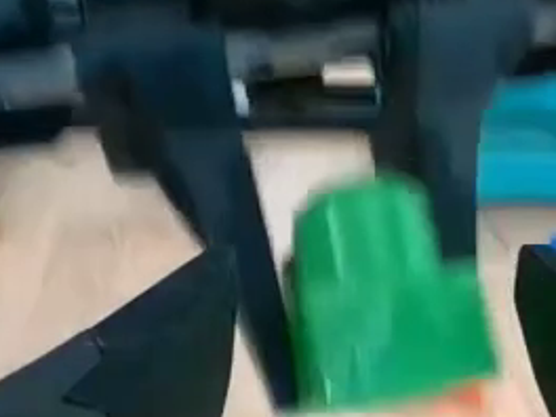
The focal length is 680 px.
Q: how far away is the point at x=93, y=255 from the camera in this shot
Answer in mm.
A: 457 millimeters.
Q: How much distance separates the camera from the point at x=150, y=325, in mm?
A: 77 millimeters.
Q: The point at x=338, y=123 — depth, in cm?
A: 61.3 centimeters.
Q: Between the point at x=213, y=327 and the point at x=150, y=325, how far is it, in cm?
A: 1.4 centimeters.
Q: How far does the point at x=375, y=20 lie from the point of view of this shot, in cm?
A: 16.7 centimeters.
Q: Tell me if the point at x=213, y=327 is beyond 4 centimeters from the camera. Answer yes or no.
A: Yes.
